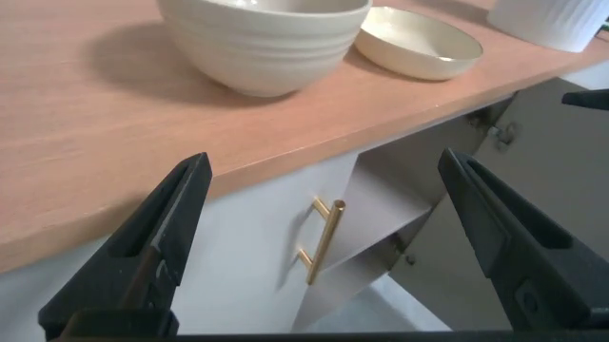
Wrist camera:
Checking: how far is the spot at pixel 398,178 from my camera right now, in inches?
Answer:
29.5 in
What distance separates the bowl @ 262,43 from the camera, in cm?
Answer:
15.8 cm
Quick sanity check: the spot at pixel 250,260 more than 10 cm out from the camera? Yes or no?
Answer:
yes
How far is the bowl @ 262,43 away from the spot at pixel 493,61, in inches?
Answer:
14.1 in
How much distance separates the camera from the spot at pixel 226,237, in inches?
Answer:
9.0 in
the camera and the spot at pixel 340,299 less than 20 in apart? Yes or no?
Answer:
no
